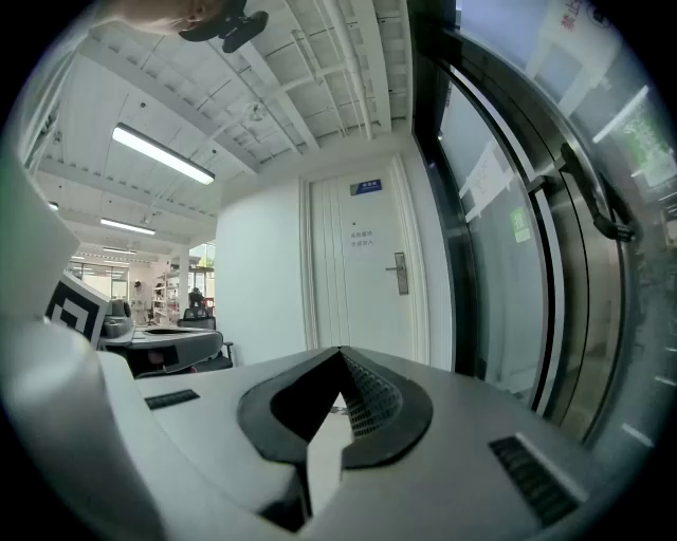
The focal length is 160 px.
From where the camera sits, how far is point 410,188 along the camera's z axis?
47.44 inches

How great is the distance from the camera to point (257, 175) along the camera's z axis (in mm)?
1777

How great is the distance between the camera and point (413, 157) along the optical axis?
3.992 feet

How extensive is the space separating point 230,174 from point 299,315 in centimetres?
224.6

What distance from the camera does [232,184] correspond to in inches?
76.34

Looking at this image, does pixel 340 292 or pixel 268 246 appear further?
pixel 268 246

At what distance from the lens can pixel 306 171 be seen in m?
1.54

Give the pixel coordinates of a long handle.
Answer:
(592, 201)

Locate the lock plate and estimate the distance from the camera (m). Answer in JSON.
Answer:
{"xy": [400, 274], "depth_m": 1.211}

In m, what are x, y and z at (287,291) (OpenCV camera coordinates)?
(-0.494, 0.204, 1.469)

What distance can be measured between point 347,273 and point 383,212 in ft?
1.97

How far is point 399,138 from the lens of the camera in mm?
1270

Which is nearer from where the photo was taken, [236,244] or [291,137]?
[291,137]

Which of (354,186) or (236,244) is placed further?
(236,244)

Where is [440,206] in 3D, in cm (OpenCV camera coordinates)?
(78.2, -48.9, 107.4)

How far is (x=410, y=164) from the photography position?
1.22 metres

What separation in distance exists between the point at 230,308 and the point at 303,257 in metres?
1.20

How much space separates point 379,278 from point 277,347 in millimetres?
1193

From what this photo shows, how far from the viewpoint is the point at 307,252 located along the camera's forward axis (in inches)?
57.09
